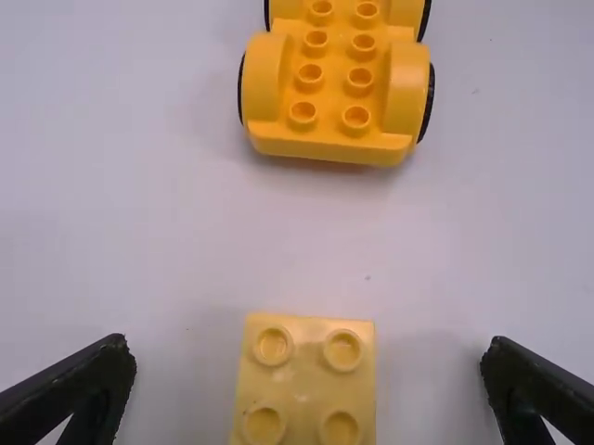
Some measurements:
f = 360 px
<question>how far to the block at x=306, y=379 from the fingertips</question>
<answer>0.5 in in a straight line.</answer>
